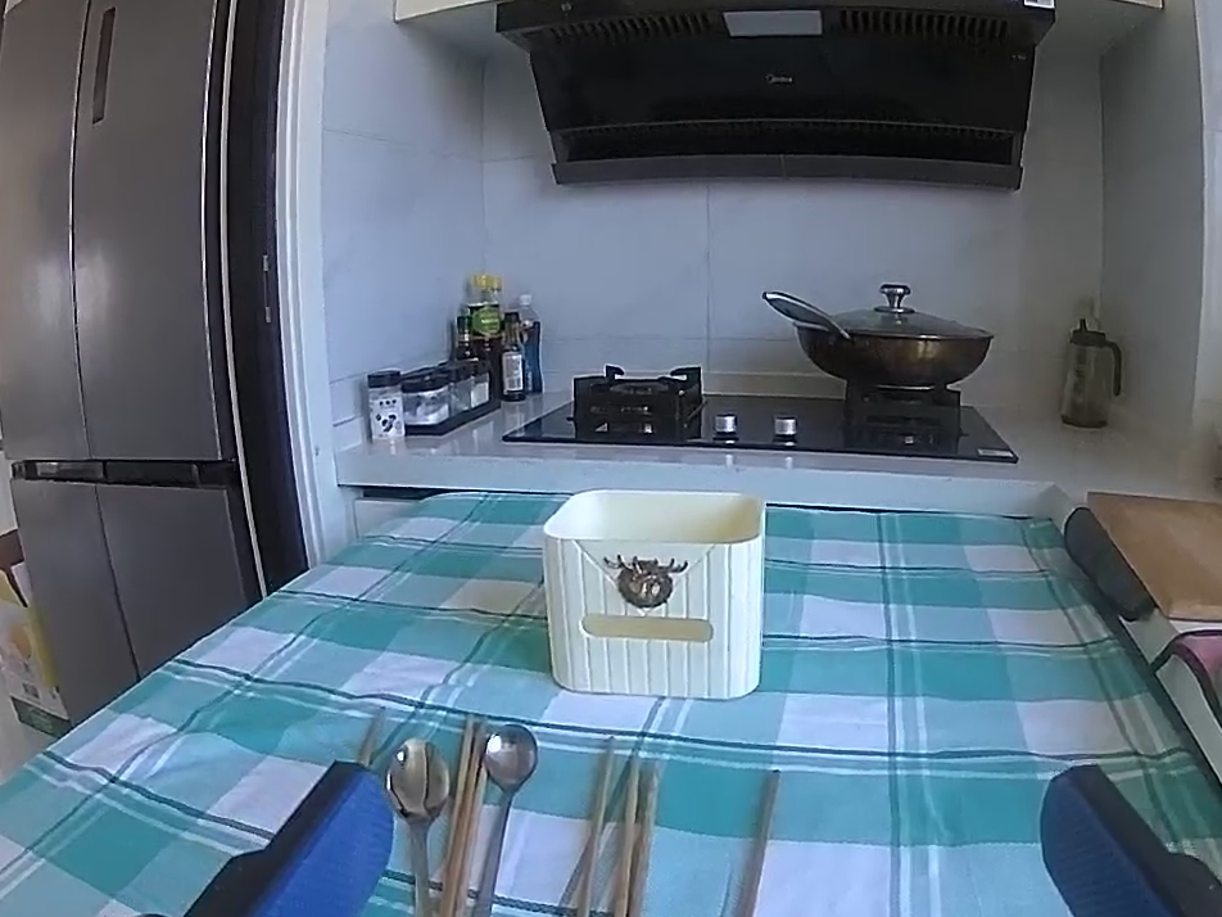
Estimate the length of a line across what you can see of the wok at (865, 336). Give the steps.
True span ≈ 30.0 cm
Endpoints: (797, 336), (991, 336)
Span in pixels = 991 - 797 = 194 px
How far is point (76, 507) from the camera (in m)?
1.197
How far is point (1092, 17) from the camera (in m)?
0.980
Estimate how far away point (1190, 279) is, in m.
0.943
